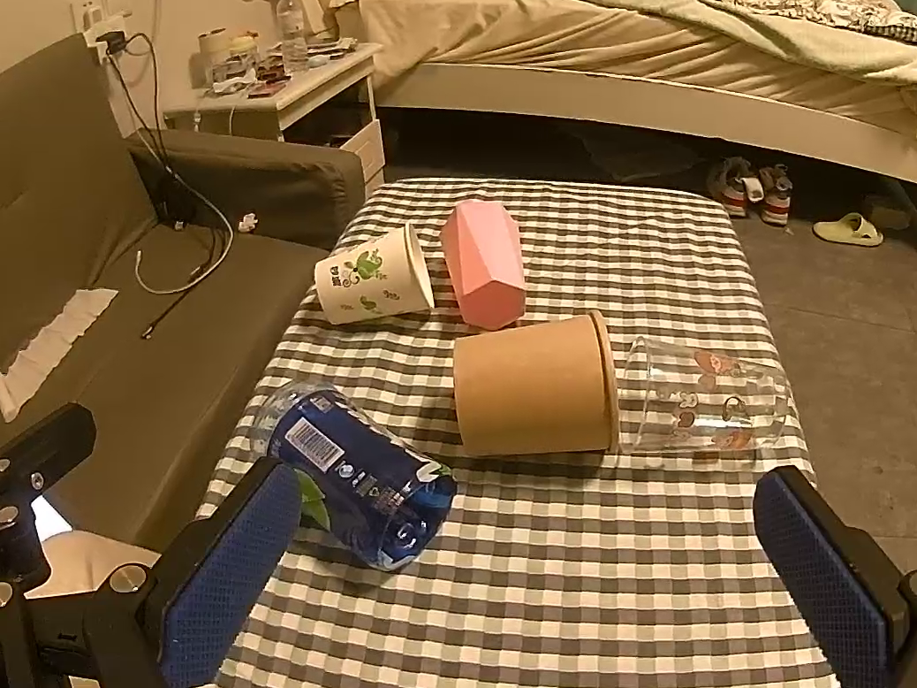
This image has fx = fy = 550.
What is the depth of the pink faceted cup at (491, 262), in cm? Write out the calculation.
Actual span: about 5.6 cm
Endpoints: (449, 270), (521, 257)
Apparent span = sqrt((521 - 449)^2 + (270 - 257)^2) = 73 px
Distance from the camera = focal length * actual span / apparent span = 550 * 5.6 / 73 = 42.2 cm
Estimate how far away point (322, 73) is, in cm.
112.3
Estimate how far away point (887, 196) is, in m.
1.564
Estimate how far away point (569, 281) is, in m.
0.469
